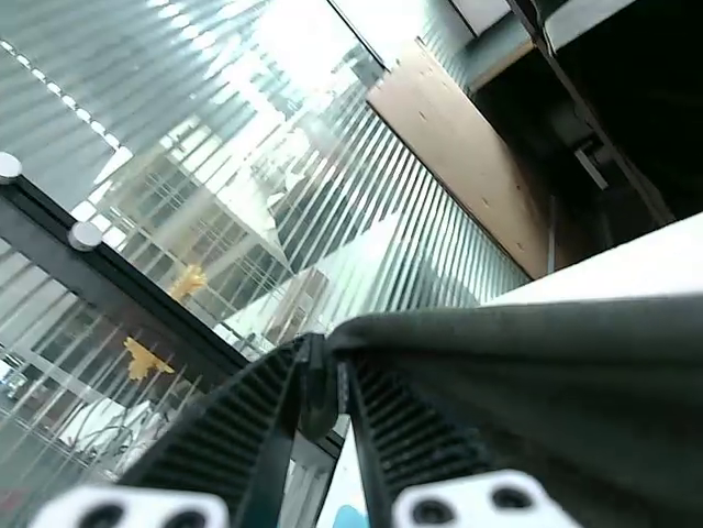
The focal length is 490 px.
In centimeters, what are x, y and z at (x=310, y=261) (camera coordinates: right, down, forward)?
(-9.2, -0.6, 112.4)

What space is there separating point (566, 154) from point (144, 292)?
6.570ft

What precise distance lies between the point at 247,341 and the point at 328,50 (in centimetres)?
104.4

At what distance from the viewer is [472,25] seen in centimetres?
232.1

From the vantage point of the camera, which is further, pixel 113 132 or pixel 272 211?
pixel 272 211

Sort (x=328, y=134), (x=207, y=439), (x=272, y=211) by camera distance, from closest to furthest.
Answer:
1. (x=207, y=439)
2. (x=272, y=211)
3. (x=328, y=134)

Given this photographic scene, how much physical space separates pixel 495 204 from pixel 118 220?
127.7cm

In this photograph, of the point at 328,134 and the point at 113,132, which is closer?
the point at 113,132

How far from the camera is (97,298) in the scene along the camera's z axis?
75.8 cm

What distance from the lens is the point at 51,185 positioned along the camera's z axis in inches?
32.32

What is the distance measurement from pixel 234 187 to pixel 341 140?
0.44m

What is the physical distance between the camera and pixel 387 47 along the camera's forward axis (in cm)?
178.3

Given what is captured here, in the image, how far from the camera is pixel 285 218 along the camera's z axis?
1133 mm

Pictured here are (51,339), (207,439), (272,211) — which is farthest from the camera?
(272,211)

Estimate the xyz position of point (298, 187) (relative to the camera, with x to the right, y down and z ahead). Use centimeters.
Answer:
(-12.8, -18.5, 120.6)

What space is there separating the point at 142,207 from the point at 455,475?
0.93m

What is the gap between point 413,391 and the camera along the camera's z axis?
10.2 cm

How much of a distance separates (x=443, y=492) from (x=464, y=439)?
1.7 centimetres

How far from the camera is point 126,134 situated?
3.147 feet

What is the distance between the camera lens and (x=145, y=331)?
30.77 inches

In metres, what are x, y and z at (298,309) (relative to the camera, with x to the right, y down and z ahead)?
(-0.110, 0.096, 1.042)

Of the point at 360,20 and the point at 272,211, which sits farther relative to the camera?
the point at 360,20

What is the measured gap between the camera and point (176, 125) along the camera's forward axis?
104.7 cm
